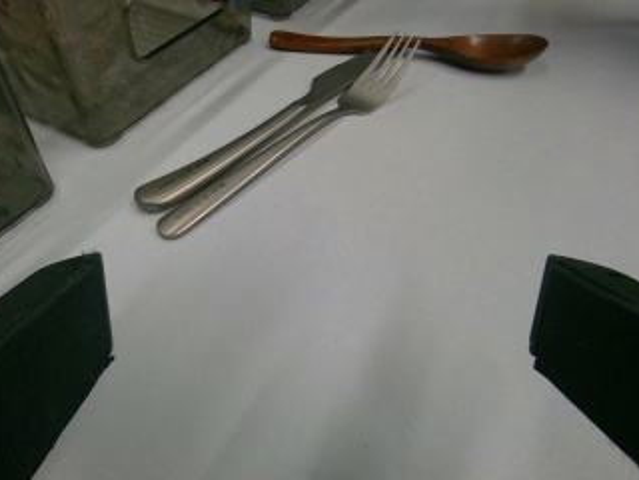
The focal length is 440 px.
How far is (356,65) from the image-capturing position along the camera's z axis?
282 mm

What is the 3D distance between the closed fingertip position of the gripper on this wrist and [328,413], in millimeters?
59

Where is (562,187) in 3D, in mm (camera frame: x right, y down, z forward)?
(123, -27, 232)

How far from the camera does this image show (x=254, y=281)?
17.4 centimetres

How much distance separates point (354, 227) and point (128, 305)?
101 millimetres

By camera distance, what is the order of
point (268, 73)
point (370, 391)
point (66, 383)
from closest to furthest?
1. point (66, 383)
2. point (370, 391)
3. point (268, 73)

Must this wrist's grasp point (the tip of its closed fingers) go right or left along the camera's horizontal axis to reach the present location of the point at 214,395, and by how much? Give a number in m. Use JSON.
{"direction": "left", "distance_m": 0.035}

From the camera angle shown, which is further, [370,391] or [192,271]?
[192,271]

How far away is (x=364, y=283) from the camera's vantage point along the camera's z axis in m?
0.180

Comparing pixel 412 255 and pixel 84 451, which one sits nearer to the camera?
pixel 84 451

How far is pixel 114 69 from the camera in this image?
0.648ft

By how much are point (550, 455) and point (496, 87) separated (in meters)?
0.224

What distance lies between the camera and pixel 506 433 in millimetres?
148

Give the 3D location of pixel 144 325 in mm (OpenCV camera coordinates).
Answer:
(-65, 32, 156)

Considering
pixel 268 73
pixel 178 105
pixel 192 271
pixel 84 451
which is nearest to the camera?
pixel 84 451

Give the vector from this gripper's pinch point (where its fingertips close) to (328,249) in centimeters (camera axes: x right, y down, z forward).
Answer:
(0.4, -0.4, 7.5)

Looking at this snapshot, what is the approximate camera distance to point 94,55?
186mm

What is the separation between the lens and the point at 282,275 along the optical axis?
7.00 inches

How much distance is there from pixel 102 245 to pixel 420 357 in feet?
0.444

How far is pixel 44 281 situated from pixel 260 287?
109mm

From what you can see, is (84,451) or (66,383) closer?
(66,383)

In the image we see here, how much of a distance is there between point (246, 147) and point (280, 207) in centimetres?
4.2

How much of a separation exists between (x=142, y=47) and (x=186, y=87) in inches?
1.85

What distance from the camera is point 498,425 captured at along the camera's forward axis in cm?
15.0

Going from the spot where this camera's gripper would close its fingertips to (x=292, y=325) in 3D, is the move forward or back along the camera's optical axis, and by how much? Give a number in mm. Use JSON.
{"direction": "forward", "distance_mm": 50}

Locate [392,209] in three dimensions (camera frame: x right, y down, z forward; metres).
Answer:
(0.034, -0.015, 0.209)

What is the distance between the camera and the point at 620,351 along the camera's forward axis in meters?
0.072
